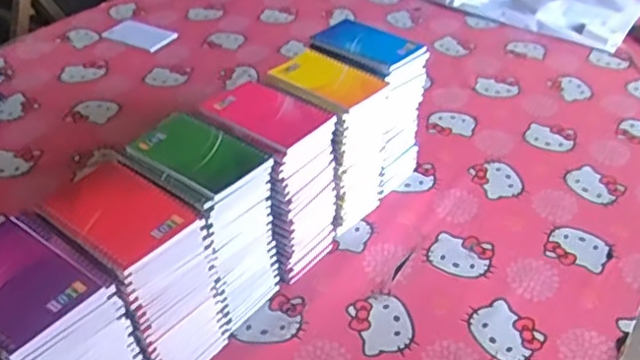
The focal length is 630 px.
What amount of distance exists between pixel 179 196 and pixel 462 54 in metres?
0.839

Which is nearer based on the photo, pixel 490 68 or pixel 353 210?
pixel 353 210

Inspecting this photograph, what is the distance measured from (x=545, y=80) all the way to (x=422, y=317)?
2.154 ft

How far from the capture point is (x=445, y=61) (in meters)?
1.240

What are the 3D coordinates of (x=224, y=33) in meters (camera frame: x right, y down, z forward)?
(-0.201, -0.307, 1.332)

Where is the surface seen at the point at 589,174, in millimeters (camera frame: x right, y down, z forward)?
(416, -8, 959)

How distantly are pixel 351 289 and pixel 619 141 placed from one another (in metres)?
0.572

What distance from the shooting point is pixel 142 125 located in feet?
3.596

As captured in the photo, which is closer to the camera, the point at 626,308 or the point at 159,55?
the point at 626,308

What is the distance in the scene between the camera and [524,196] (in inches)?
36.06

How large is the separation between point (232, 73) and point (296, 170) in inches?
21.93

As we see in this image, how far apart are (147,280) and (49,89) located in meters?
0.755

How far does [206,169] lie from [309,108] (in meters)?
0.151

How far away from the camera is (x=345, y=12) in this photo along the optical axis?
55.45 inches

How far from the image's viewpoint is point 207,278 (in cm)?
62.9

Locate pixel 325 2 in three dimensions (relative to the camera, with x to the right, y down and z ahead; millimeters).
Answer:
(13, -414, 1468)

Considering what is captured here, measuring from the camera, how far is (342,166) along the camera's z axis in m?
0.766

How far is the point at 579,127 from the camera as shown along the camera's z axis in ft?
3.491

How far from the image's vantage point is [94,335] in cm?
53.2

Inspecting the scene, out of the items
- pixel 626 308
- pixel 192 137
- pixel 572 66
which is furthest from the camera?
pixel 572 66

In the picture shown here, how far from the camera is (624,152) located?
1.000 metres

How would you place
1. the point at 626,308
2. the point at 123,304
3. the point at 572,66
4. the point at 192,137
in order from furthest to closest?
the point at 572,66, the point at 626,308, the point at 192,137, the point at 123,304

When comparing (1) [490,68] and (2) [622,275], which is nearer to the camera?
(2) [622,275]
